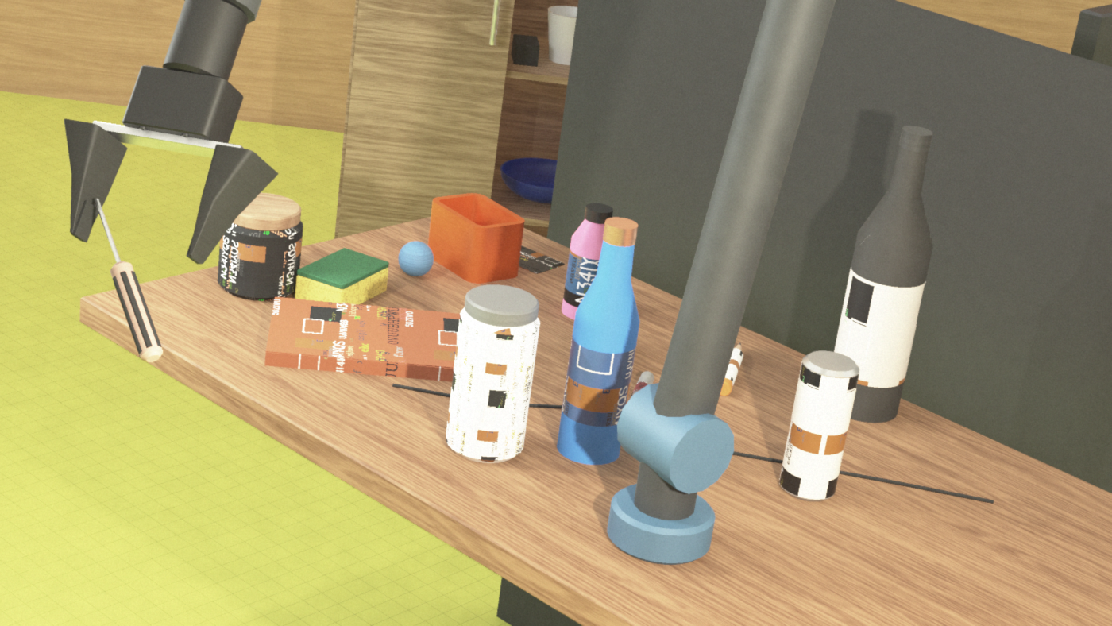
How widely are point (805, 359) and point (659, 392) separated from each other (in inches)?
7.74

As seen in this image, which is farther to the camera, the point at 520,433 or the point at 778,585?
the point at 520,433

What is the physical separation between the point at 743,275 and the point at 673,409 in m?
0.130

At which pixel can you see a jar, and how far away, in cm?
(492, 373), 179.3 cm

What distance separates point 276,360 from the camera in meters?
1.966

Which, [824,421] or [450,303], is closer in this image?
[824,421]

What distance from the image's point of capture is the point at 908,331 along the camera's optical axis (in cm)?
199.6

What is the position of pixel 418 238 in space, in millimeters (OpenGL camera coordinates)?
(-163, 88, -2345)

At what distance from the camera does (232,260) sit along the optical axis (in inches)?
82.60

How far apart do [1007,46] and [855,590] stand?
69.0 centimetres

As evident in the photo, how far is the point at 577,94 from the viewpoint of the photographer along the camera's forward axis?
253.2 cm

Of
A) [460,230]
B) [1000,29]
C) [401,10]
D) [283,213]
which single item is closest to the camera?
[283,213]

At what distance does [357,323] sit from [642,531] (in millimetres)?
491

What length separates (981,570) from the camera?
176.3cm

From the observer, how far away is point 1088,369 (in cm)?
211.0

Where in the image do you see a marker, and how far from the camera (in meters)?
(732, 370), 2.065 meters

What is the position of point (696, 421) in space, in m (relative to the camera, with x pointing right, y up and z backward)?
(0.117, -0.091, -1.658)

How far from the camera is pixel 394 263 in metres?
2.263

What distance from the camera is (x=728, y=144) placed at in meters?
1.616
